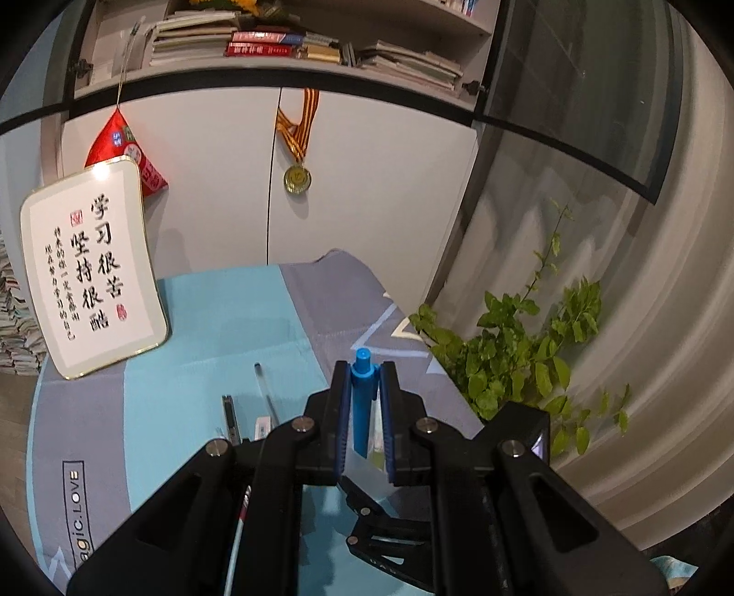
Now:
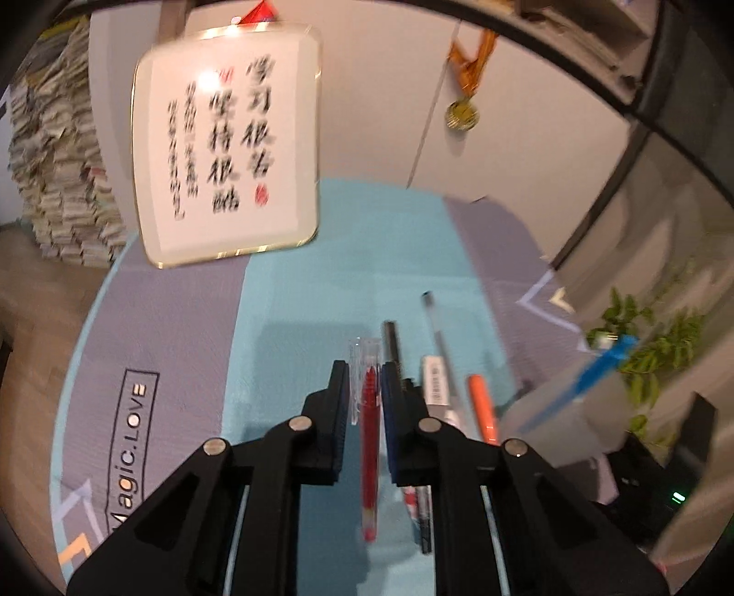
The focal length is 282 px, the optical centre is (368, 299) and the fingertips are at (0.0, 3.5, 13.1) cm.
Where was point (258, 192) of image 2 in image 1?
[118, 310]
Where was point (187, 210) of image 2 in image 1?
[75, 332]
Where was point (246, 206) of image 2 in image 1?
[113, 323]
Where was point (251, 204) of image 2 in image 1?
[116, 320]
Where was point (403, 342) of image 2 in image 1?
[238, 410]
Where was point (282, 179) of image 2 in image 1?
[132, 296]
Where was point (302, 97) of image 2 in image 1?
[132, 225]
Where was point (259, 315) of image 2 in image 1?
[138, 409]
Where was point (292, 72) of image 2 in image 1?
[122, 205]
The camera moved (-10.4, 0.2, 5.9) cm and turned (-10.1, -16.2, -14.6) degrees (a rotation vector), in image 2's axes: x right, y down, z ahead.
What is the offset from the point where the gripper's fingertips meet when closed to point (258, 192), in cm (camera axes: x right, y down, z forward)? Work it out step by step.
Match in image 1: (118, 310)
Lens distortion: too large to triangulate
Depth ≈ 24.3 cm
Right of the camera ≈ -10.6 cm
Down from the camera ≈ -10.3 cm
From the fingertips = (right, down, depth) − fingertips = (-10.6, -10.3, 24.3) − (0.0, 3.5, 13.1) = (-10.6, -13.8, 11.2) cm
Between the fingers? no
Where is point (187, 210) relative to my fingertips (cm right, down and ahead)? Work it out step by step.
Match in image 1: (75, 332)
Lens distortion: too large to triangulate
Depth ≈ 22.2 cm
Right of the camera ≈ -17.6 cm
Down from the camera ≈ -8.6 cm
From the fingertips = (right, down, depth) − fingertips = (-17.6, -8.6, 22.2) − (0.0, 3.5, 13.1) = (-17.6, -12.1, 9.1) cm
Between the fingers? no
